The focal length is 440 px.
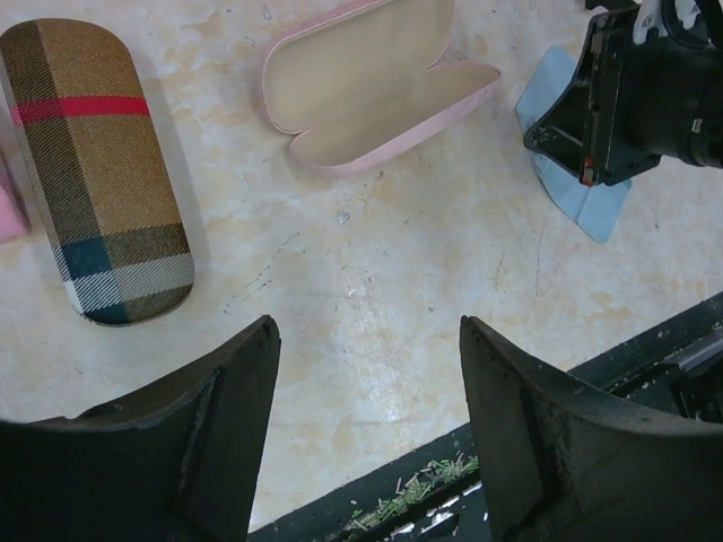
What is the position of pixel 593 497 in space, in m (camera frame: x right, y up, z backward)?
(0.032, -0.032, -0.061)

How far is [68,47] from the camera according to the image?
214mm

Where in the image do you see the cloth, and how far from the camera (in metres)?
[578,201], 0.381 metres

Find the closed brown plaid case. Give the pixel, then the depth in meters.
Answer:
(96,169), 0.210 meters

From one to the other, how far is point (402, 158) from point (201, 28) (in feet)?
0.51

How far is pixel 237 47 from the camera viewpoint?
28.3cm

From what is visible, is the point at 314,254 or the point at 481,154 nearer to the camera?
the point at 314,254

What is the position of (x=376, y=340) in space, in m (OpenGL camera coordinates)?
(0.006, -0.046, -0.296)

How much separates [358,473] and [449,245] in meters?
0.17

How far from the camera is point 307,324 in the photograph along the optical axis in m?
0.28

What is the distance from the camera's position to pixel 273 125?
0.29 metres

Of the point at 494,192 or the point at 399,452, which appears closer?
the point at 399,452

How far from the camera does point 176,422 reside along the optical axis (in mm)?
72

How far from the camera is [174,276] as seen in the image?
0.23 meters

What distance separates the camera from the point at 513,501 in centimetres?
9.4

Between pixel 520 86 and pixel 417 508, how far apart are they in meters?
0.34

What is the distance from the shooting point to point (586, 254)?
0.38 m

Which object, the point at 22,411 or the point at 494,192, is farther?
the point at 494,192

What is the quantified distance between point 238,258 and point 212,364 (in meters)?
0.17

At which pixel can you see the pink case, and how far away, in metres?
(373, 85), 0.311 metres
